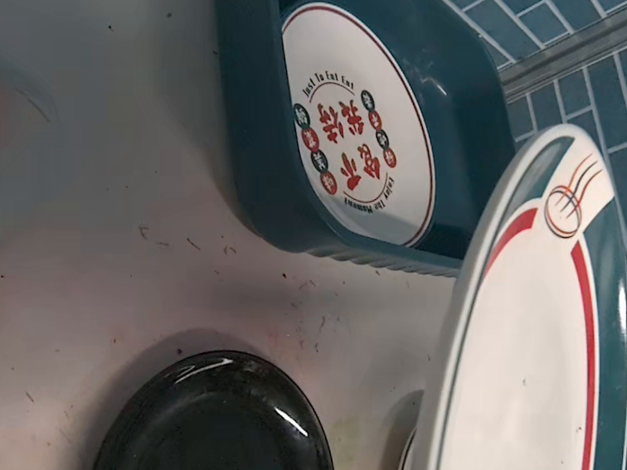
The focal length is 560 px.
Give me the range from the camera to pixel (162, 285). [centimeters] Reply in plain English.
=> It's 31.8 cm away.
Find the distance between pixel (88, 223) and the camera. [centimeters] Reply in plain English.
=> I'd say 29.9 cm.
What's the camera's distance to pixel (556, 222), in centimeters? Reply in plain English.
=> 16.1 cm or so.
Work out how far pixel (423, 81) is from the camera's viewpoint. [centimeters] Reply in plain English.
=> The camera is 58.8 cm from pixel (423, 81).
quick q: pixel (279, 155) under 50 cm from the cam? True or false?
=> true
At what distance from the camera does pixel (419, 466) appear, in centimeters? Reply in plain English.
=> The camera is 8.6 cm from pixel (419, 466).
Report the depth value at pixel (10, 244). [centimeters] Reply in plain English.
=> Depth: 27.1 cm.
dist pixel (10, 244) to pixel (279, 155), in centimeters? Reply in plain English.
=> ~13.1 cm
